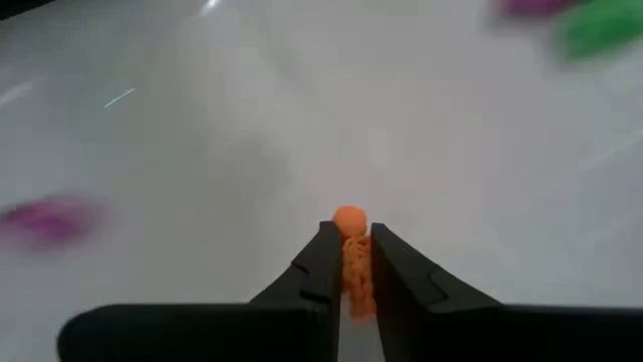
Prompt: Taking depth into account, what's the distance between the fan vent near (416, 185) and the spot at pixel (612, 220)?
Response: This image doesn't seem to have a fan vent in it.

